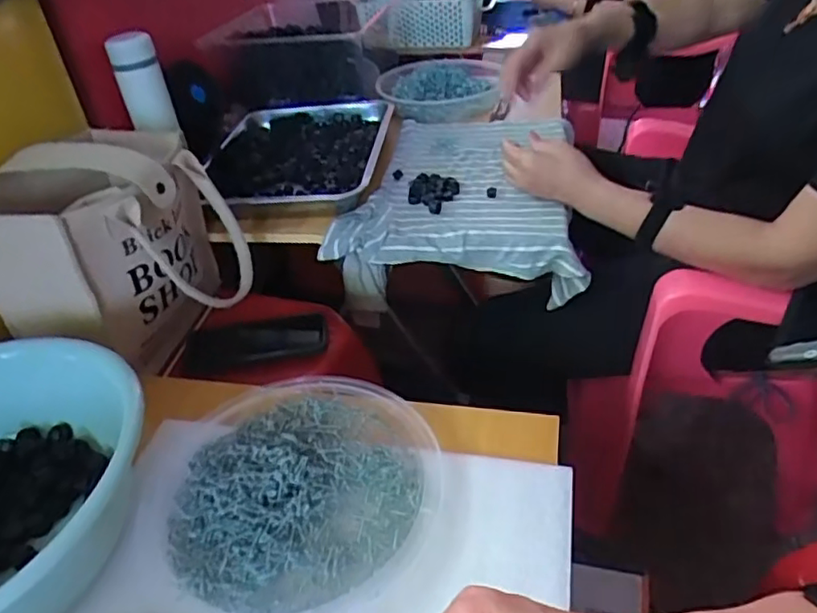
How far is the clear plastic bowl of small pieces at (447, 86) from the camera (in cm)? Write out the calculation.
Edge pixels: (376, 91), (500, 91)
True span ≈ 20.1 cm
Span in pixels = 500 - 376 = 124 px
Focal length ≈ 630 px
Distance = focal length · true span / span in pixels = 630 · 20.1 / 124 = 102.1 cm
